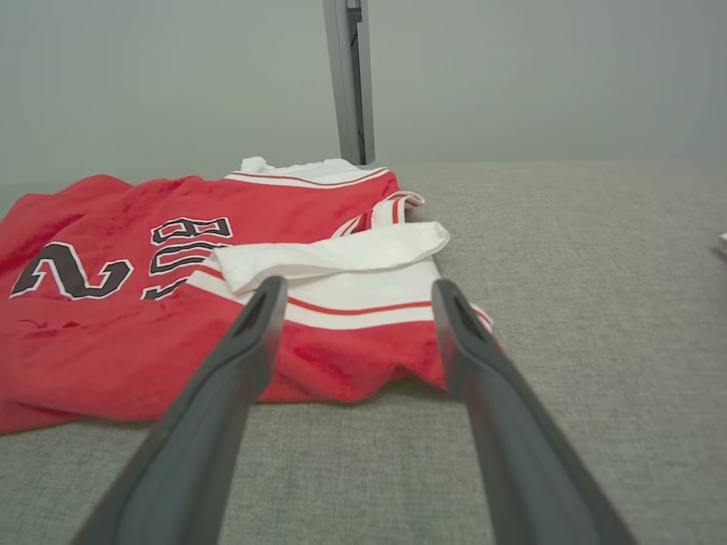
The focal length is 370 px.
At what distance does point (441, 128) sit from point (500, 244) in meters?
0.45

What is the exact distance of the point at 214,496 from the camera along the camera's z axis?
63 millimetres

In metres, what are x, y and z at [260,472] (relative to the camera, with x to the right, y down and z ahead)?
(-0.041, 0.080, 0.148)

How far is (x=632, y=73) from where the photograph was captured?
0.54 meters

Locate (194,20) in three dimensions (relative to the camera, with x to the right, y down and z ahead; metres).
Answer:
(-0.272, -0.405, 0.581)

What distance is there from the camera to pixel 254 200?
30.1 centimetres

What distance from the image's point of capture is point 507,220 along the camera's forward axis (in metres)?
0.27

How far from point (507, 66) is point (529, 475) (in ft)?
2.12

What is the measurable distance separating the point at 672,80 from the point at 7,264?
82.4cm

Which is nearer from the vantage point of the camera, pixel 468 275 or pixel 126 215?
pixel 468 275

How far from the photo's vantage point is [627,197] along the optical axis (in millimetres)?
295

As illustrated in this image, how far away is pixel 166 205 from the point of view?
296 millimetres

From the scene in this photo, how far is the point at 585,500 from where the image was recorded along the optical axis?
0.184ft

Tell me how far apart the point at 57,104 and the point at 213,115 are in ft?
1.05

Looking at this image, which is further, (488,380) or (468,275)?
(468,275)

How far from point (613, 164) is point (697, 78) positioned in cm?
35.9

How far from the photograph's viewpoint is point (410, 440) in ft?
0.50

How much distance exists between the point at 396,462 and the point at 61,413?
0.15 m

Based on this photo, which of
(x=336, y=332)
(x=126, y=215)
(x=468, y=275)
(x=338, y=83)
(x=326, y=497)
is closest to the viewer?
(x=326, y=497)

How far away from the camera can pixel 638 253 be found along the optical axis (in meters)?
0.24

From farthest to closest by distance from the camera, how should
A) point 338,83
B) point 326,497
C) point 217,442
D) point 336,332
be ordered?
point 338,83
point 336,332
point 326,497
point 217,442

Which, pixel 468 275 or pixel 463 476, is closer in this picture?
pixel 463 476

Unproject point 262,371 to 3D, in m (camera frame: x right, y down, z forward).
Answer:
(-0.023, 0.023, 0.085)
